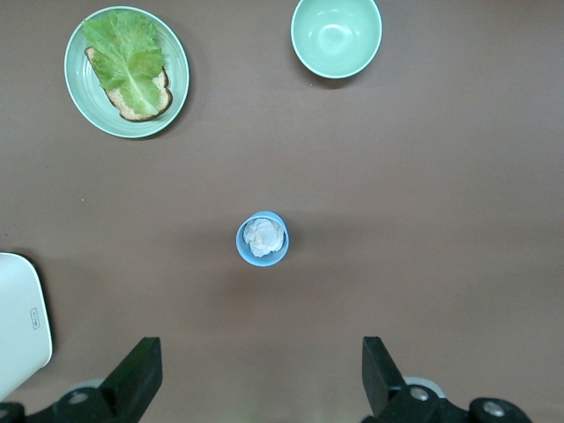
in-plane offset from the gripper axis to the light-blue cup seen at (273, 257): 0.01 meters left; 0.04 meters down
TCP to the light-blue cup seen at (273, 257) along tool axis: 0.38 meters
